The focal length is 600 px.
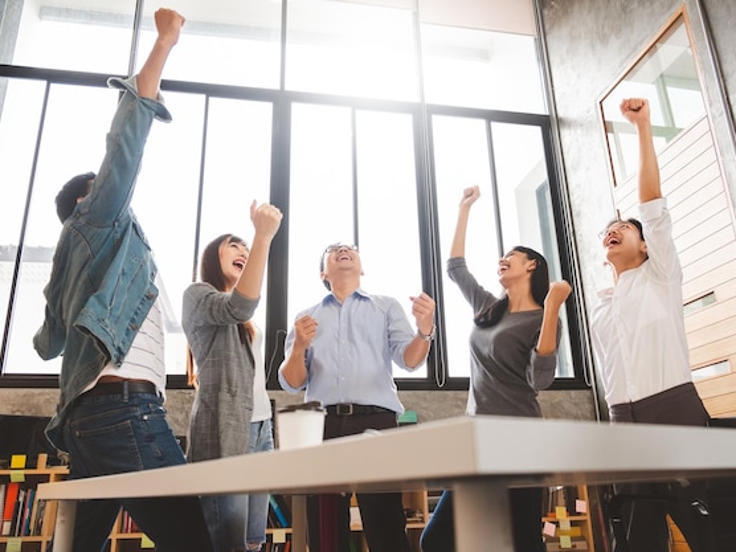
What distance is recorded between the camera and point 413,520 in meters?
3.41

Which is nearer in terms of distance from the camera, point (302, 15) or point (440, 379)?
point (440, 379)

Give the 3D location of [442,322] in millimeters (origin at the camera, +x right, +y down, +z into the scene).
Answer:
(540, 335, 4359)

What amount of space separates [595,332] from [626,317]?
0.19m

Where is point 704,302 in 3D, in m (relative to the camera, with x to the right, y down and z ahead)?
(1.85, 0.15, 3.31)

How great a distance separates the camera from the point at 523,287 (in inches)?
79.2

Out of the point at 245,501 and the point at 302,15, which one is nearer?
the point at 245,501

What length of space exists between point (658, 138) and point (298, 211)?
8.05 ft

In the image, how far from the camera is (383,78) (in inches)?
197

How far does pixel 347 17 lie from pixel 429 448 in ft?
17.2

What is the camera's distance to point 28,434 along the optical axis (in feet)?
11.3

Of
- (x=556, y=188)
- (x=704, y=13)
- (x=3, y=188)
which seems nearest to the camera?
(x=704, y=13)

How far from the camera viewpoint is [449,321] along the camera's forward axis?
4.40 m

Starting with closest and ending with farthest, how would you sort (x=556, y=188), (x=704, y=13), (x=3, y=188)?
1. (x=704, y=13)
2. (x=3, y=188)
3. (x=556, y=188)

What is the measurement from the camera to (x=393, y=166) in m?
4.73

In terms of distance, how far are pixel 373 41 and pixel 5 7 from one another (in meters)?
2.84

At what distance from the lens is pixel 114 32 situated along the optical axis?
4.69 metres

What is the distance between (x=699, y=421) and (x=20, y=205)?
4167mm

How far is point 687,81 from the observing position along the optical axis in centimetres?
347

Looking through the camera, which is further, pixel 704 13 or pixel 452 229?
pixel 452 229

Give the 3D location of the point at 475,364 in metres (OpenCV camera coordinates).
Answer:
(0.35, 0.29, 1.96)

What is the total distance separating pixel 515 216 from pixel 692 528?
373 centimetres

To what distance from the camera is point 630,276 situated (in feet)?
6.29
